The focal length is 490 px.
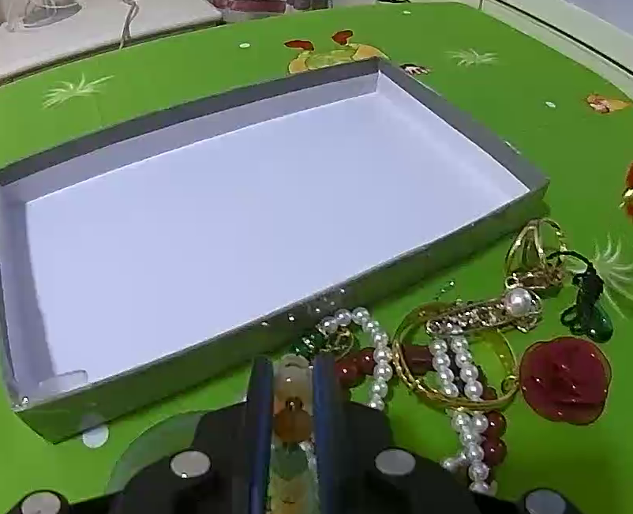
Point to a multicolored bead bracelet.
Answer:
[291, 418]

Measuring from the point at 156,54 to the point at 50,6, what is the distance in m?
0.877

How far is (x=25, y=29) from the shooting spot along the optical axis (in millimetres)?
920

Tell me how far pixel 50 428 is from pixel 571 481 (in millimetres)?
216

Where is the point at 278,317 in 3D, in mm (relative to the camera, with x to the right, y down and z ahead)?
(-15, 24, 193)

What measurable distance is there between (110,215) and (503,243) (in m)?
0.227

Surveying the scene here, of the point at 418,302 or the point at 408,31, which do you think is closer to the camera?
the point at 418,302

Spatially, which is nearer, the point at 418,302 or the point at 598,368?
the point at 598,368

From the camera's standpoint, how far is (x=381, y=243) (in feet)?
0.851

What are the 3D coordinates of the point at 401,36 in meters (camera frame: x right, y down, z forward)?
(0.091, -0.230, 0.470)

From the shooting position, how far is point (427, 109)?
0.328 metres

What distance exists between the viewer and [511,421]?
194 millimetres

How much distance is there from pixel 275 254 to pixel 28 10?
120.8 cm

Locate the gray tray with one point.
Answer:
(453, 225)

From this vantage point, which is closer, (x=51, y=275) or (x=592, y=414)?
(x=592, y=414)

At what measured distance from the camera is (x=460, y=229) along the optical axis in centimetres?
22.9

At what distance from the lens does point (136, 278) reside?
9.25 inches

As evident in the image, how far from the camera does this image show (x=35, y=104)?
1.192 ft

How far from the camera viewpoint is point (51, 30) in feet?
2.940
